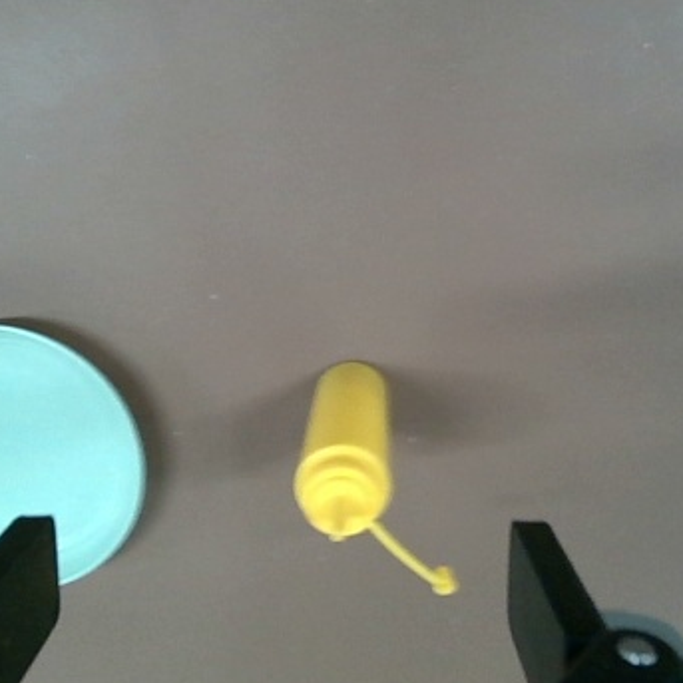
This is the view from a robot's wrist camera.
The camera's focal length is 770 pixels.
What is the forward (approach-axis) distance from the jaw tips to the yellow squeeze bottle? 207 mm.
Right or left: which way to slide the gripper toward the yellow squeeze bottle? Right.
